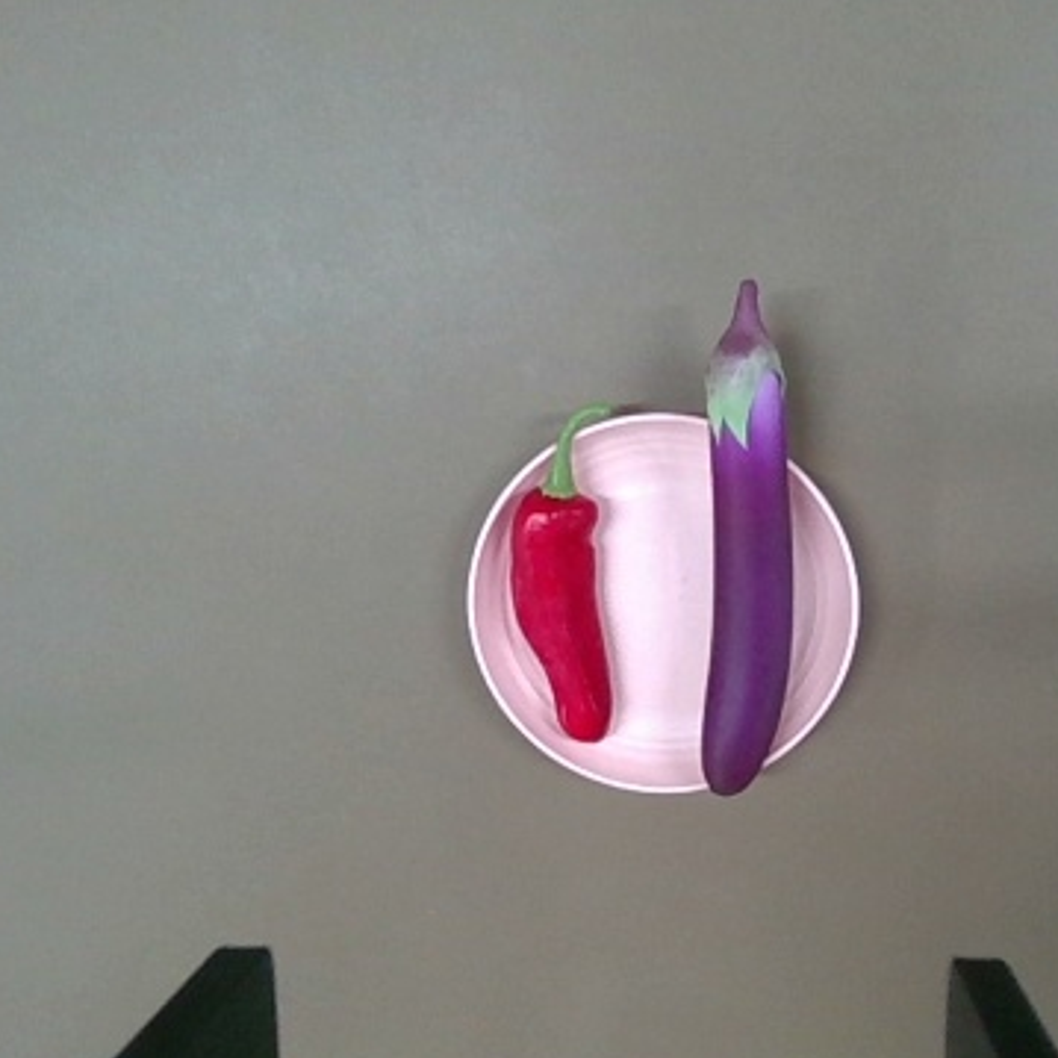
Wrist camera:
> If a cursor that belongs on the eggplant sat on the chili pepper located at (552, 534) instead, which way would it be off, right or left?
Left
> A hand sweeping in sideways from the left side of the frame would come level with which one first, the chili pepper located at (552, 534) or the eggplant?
The chili pepper
